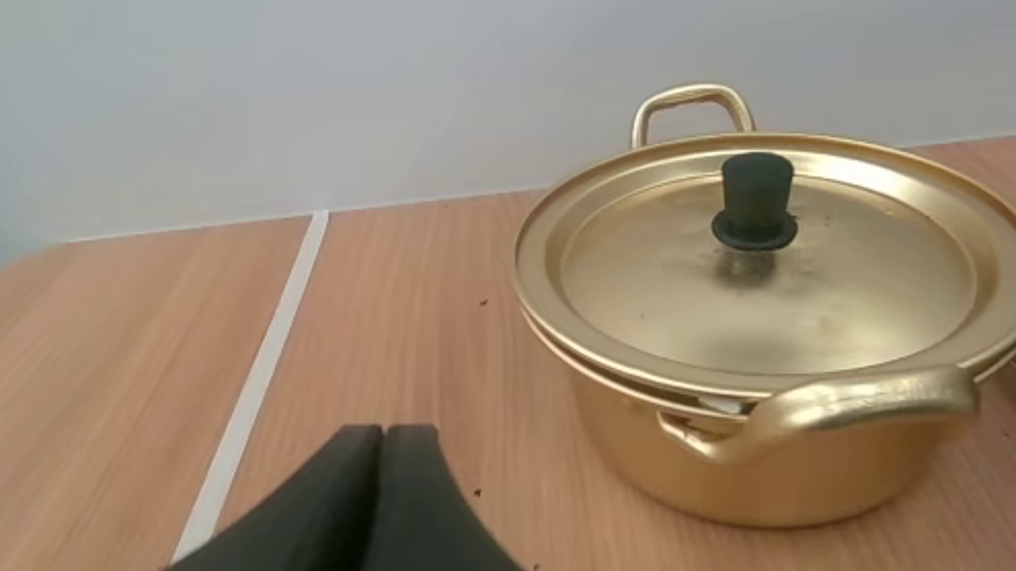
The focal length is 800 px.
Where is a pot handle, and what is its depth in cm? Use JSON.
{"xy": [936, 399], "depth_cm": 18.1}
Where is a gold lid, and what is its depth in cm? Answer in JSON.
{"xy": [908, 270], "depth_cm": 25.3}
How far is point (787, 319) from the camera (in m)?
0.237
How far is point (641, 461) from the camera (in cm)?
26.2
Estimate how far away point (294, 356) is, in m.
0.385
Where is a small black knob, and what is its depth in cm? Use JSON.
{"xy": [754, 222], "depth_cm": 26.3}
